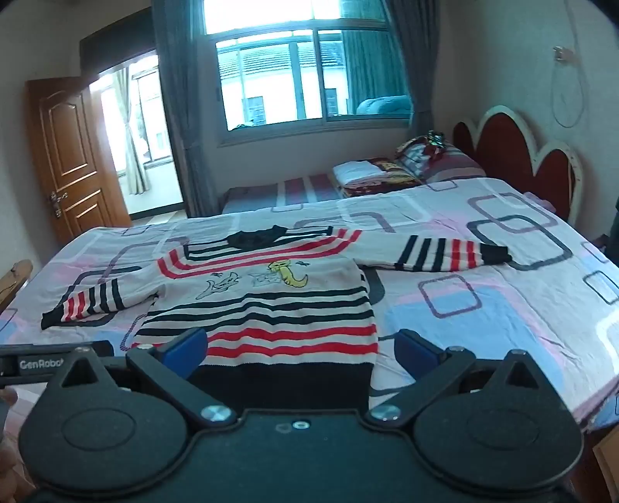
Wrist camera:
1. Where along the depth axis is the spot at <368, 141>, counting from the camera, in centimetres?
221.2 centimetres
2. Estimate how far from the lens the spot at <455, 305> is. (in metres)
0.456 metres
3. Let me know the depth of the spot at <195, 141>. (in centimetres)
195.1 centimetres
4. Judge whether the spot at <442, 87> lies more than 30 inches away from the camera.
yes
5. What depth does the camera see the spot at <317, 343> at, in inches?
16.7 inches
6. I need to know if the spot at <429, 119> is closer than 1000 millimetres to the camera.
no
